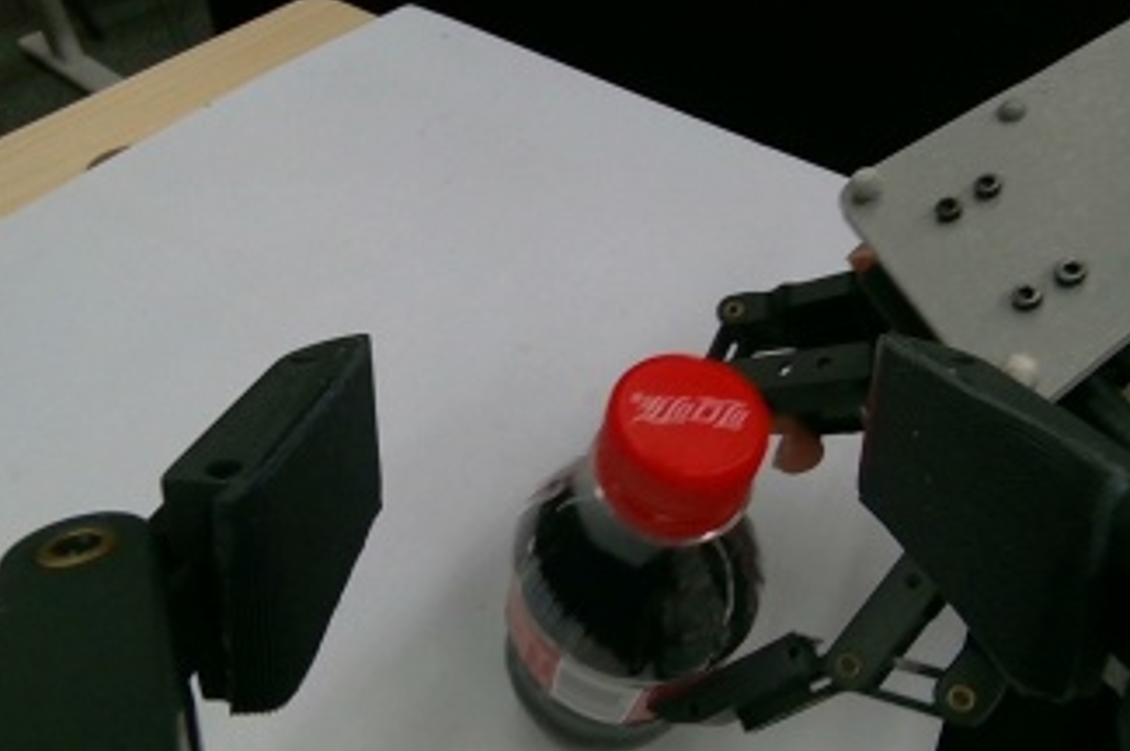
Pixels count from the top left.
### Is the red cap's width under 15 millimeters? Answer in JSON.
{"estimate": false}

### Give me the range from the camera to the red cap. [millimetres] Answer in JSON.
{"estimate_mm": 138}

